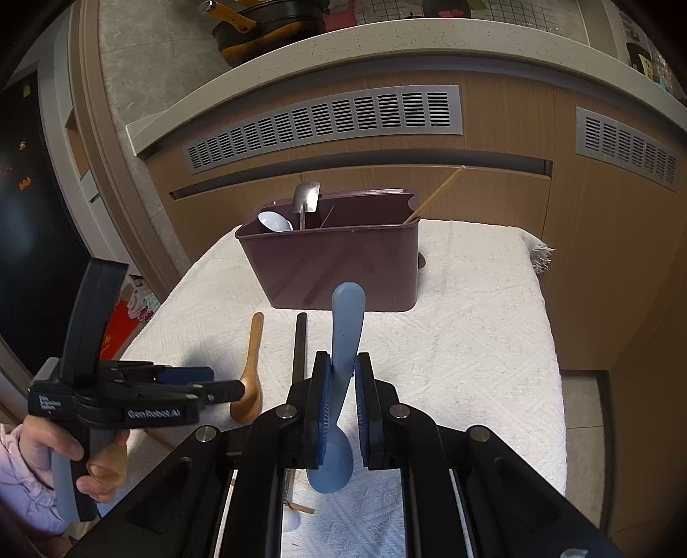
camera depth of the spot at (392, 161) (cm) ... 39.3
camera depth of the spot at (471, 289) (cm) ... 28.3
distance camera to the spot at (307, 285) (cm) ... 28.2
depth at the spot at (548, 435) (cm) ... 14.2
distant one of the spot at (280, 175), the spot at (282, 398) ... spot at (280, 175)
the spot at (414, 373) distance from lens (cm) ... 22.1
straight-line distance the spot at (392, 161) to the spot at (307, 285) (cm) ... 26.4
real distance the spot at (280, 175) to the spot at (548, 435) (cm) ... 56.6
